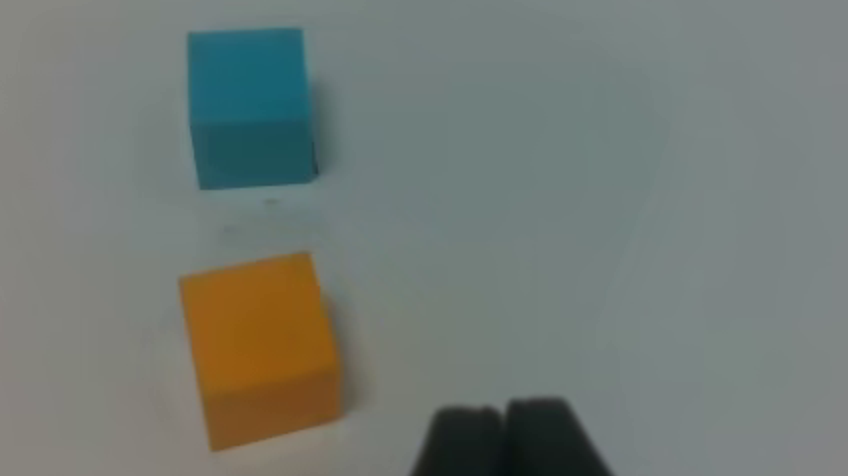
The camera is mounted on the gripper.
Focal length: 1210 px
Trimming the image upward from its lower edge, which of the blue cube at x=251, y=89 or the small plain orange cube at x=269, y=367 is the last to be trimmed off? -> the blue cube
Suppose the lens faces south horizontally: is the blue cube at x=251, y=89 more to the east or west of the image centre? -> east
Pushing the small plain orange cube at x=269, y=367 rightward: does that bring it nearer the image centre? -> yes
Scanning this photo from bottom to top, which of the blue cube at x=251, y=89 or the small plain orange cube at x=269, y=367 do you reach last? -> the blue cube
